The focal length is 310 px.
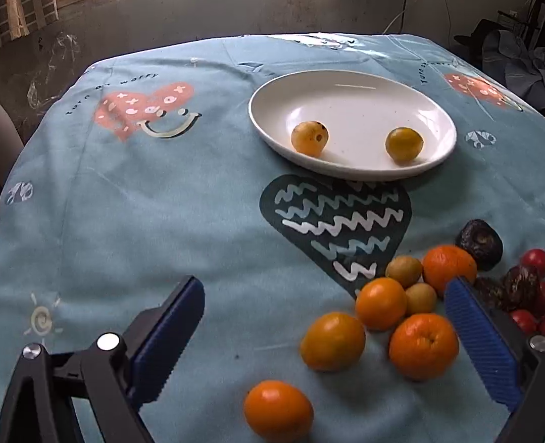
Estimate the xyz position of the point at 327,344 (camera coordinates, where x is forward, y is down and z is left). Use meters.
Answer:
(0.171, 0.073, -0.030)

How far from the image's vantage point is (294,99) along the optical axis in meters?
0.404

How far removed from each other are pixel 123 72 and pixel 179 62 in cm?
11.1

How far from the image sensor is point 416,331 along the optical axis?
167 millimetres

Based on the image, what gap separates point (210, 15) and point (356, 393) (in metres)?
1.164

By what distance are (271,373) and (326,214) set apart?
14.5 cm

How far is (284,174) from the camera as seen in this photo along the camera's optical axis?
30.6 centimetres

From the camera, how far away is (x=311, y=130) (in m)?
0.301

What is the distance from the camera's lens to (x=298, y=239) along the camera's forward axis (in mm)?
256

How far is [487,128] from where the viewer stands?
36.6 centimetres

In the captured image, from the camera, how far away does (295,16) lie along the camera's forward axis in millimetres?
992

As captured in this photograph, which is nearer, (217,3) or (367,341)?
(367,341)

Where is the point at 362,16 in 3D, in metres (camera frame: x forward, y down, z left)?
(1.021, -0.828, -0.339)

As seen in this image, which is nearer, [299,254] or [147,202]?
[299,254]

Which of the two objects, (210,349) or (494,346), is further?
(210,349)

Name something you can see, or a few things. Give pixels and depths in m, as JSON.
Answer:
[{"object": "spotted yellow fruit", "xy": [309, 138], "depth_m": 0.301}, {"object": "light blue printed tablecloth", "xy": [147, 199], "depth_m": 0.282}, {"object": "white plate", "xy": [273, 93], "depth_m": 0.390}, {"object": "smooth yellow-orange fruit", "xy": [403, 143], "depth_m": 0.291}]

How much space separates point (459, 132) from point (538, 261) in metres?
0.230

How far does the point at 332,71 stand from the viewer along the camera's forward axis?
430 millimetres
